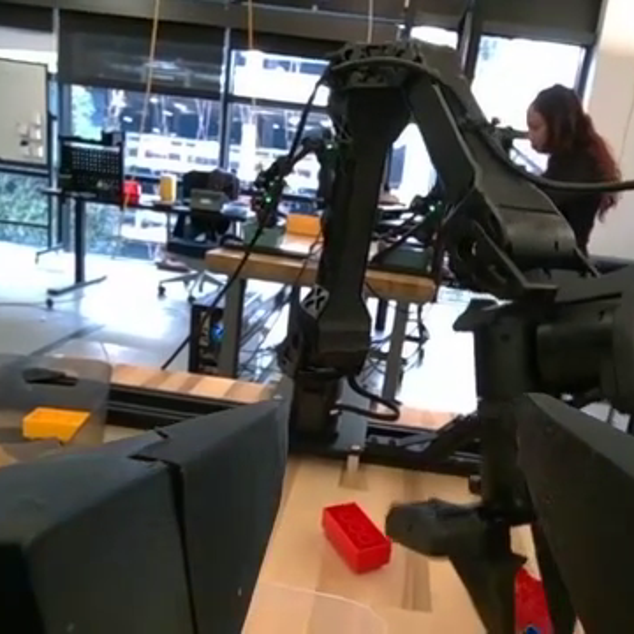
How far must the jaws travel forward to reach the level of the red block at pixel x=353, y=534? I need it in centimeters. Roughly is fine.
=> Roughly 29 cm.
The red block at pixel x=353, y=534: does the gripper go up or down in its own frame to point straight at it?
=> Down.
